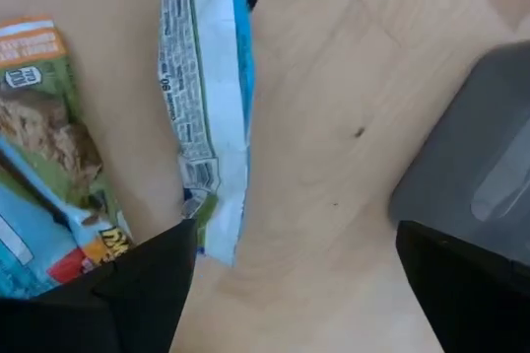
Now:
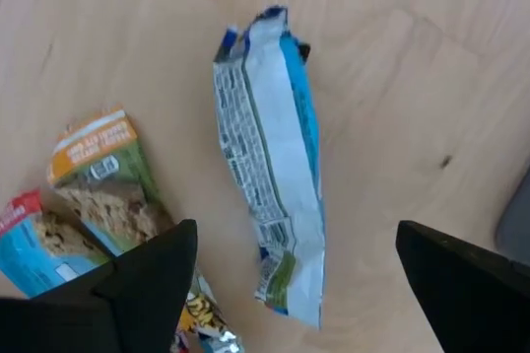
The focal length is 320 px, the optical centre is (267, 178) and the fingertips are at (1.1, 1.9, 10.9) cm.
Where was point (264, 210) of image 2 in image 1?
[193, 147]
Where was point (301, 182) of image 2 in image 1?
[232, 124]
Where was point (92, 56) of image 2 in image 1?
out of view
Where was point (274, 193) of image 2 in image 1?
[205, 132]
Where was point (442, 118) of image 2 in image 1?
[362, 93]
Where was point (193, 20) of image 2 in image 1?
out of view
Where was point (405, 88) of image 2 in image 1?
[335, 59]
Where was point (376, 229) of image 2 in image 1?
[292, 186]
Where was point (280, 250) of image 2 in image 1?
[203, 191]
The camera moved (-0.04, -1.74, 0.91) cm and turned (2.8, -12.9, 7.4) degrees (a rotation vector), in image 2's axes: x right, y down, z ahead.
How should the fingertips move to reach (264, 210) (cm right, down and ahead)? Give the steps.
Same point in image 1: (193, 147)
Lens distortion: small
Corrected for the turn = (193, 147) rotated by (-2.8, 12.9, -7.4) degrees = (264, 168)
Disparity in y = 168 - 210 = -42 px
Pixels from centre = 168 - 178 = -10 px
Depth = (focal length * move down - pixels from centre * move ahead) / disparity = (320 * (-1.74) - (-10) * 0.91) / (-42) = (-556.8 - (-9.1)) / (-42) = -547.7 / (-42) = 13.0 cm
Right of the camera = (x - centre x) * depth / focal length = (264 - 267) * 13.0 / 320 = -0.1 cm
Down from the camera = (y - centre y) * depth / focal length = (210 - 178) * 13.0 / 320 = 1.3 cm
From the fingertips = (right, down, depth) - fingertips = (-0.1, 1.3, 13.0) - (1.1, 1.9, 10.9) = (-1.2, -0.6, 2.1) cm
If I closed now, would that point be between the fingertips? no
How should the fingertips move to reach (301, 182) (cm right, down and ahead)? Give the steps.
Same point in image 1: (232, 124)
Lens distortion: small
Corrected for the turn = (232, 124) rotated by (-2.8, 12.9, -7.4) degrees = (299, 140)
Disparity in y = 140 - 182 = -42 px
Pixels from centre = 140 - 178 = -38 px
Depth = (focal length * move down - pixels from centre * move ahead) / disparity = (320 * (-1.74) - (-38) * 0.91) / (-42) = (-556.8 - (-34.58)) / (-42) = -522.22 / (-42) = 12.4 cm
Right of the camera = (x - centre x) * depth / focal length = (301 - 267) * 12.4 / 320 = 1.3 cm
Down from the camera = (y - centre y) * depth / focal length = (182 - 178) * 12.4 / 320 = 0.2 cm
From the fingertips = (right, down, depth) - fingertips = (1.3, 0.2, 12.4) - (1.1, 1.9, 10.9) = (0.2, -1.7, 1.5) cm
If I closed now, would that point be between the fingertips? no
